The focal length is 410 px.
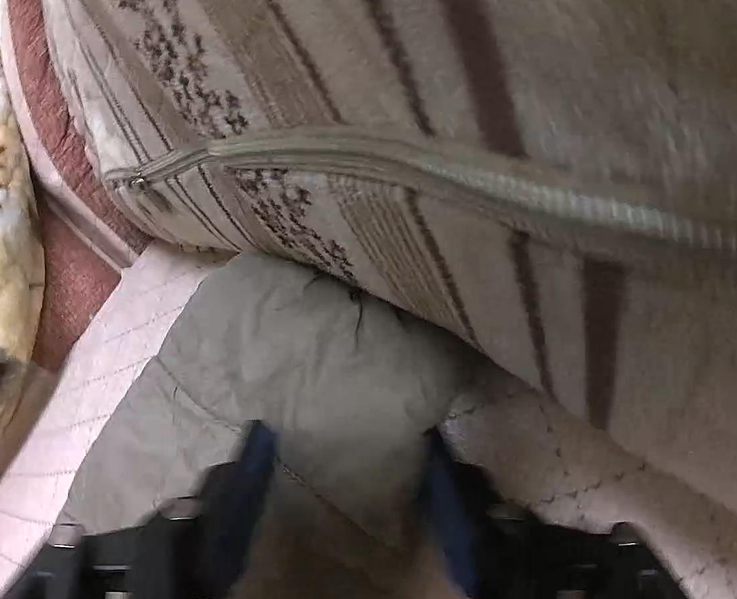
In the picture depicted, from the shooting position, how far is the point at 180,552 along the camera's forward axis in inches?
2.38

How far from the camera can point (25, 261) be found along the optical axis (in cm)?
23.9

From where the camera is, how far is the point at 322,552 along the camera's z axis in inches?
4.35

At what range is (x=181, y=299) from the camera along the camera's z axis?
243 mm

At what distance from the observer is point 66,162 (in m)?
0.266

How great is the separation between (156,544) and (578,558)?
3.22 inches

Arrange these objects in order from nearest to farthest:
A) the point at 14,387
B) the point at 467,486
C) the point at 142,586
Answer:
the point at 142,586 → the point at 467,486 → the point at 14,387

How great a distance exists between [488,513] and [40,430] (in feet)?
1.054

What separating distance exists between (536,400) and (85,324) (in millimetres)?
355

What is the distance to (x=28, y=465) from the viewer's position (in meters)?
0.209

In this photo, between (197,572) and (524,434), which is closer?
(197,572)

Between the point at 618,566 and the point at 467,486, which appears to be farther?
the point at 467,486

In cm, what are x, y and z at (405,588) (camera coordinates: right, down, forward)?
(1.3, 8.7, 10.2)

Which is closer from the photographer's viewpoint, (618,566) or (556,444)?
(618,566)

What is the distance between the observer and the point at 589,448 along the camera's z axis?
100 millimetres

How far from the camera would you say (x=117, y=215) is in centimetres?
31.7

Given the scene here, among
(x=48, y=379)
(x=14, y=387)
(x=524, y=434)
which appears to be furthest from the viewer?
(x=48, y=379)

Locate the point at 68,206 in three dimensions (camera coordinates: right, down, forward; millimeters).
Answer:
(-262, -87, 286)

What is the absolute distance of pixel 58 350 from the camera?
11.40 inches

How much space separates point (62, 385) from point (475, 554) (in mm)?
320

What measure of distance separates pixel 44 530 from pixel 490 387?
0.853ft

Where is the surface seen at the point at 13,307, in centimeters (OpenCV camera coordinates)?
(-26.5, 0.1, 22.2)
